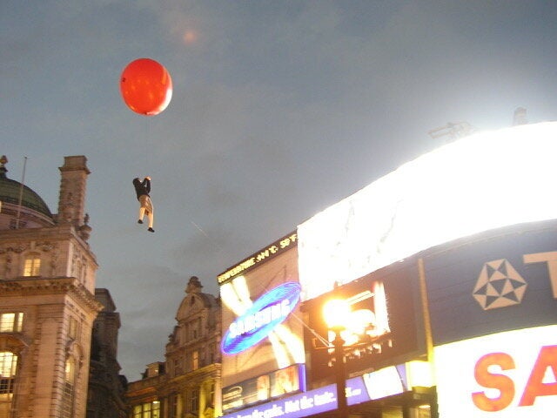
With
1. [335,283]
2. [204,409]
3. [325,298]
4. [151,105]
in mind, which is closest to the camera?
[335,283]

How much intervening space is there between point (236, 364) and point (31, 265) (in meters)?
26.3

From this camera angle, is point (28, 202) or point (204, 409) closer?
point (204, 409)

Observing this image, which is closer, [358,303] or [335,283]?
[335,283]

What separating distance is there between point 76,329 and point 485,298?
44470 millimetres

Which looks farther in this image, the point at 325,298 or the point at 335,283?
the point at 325,298

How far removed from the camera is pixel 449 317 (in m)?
28.3

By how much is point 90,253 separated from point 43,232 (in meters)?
5.88

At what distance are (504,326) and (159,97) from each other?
15.1 meters

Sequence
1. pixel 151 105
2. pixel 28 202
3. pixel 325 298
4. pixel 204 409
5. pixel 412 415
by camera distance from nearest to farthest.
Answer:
pixel 151 105 → pixel 412 415 → pixel 325 298 → pixel 204 409 → pixel 28 202

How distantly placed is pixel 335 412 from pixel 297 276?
387 inches

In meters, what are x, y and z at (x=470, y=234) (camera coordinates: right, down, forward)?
(7.87, 1.05, 28.83)

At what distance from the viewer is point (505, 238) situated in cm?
2788

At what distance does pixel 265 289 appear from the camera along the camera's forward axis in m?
42.6

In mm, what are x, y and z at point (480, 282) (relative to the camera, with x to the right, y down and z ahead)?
(7986, 2903, 27734)

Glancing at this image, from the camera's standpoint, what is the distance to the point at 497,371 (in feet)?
83.8

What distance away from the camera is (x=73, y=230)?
62.9 metres

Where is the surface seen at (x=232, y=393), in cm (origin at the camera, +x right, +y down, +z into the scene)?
(-281, 1131, 4319)

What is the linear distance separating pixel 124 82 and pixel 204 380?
39.5m

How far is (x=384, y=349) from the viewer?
103ft

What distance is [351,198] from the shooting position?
36.6 meters

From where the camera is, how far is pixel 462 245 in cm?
2883

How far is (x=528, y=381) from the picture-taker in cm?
2475
